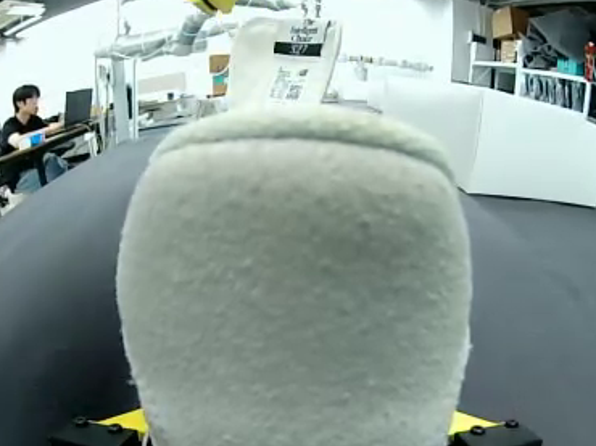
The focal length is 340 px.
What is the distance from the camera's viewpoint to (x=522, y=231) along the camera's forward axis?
0.307m

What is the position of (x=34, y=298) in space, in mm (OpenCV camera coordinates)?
(-200, 47, 195)

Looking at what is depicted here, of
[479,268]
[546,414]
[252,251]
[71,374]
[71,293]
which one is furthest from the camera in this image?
[479,268]

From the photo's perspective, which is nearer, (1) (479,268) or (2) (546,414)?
(2) (546,414)

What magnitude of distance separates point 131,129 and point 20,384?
2155 millimetres

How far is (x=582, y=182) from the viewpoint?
403 mm

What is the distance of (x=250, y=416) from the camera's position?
51 millimetres

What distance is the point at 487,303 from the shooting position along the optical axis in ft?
0.640

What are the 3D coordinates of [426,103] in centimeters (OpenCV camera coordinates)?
(20.1, -19.8, 49.5)

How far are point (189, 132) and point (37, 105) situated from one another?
106.60 inches

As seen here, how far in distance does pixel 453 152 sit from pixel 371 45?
4216 mm

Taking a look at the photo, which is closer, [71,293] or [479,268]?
[71,293]

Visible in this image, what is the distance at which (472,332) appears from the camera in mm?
170

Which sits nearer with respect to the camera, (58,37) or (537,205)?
(537,205)

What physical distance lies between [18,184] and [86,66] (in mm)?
2452

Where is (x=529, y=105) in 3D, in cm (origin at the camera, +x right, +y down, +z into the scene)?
(29.3, -16.7, 34.5)

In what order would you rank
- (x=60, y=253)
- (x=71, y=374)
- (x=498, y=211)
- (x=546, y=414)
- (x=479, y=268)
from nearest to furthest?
(x=546, y=414), (x=71, y=374), (x=479, y=268), (x=60, y=253), (x=498, y=211)

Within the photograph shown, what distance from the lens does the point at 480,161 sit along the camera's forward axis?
1.248ft

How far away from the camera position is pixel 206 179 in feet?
0.170

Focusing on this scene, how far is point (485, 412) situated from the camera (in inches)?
4.67

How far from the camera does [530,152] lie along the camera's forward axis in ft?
1.234

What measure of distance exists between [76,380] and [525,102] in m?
0.515

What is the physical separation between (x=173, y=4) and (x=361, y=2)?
3.198 meters
